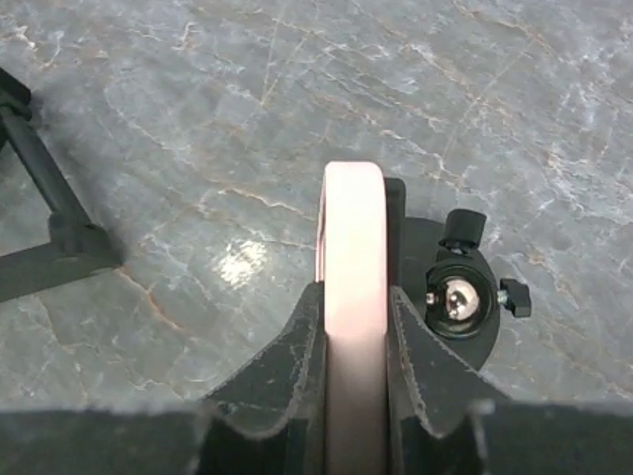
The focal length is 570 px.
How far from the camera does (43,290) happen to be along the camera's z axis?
14.56 inches

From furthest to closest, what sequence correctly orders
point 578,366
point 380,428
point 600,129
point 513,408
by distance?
1. point 600,129
2. point 578,366
3. point 380,428
4. point 513,408

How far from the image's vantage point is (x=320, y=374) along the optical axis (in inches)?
3.64

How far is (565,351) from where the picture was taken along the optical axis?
1.140 feet

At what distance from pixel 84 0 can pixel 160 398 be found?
0.890 ft

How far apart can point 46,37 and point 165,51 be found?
8.2cm

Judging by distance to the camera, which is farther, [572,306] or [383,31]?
[383,31]

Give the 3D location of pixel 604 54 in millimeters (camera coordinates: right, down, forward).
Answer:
(201, -128, 377)

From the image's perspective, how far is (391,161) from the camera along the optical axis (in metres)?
0.372

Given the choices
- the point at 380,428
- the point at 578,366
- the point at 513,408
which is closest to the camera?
the point at 513,408

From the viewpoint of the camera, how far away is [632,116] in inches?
14.53

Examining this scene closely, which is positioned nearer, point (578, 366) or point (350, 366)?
point (350, 366)

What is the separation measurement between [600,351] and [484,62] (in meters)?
0.206

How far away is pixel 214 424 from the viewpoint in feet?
0.135

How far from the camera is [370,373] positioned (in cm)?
10.6

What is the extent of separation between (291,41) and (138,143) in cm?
12.3

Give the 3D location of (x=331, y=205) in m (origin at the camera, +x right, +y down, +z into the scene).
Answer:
(0.003, -0.006, 0.113)

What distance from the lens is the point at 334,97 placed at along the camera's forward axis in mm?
381

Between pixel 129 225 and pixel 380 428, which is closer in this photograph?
pixel 380 428

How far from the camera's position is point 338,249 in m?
0.110

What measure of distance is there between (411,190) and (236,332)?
142 millimetres

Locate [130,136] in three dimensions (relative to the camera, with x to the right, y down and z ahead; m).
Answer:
(-0.120, -0.066, 0.383)

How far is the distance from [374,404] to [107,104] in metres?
0.341
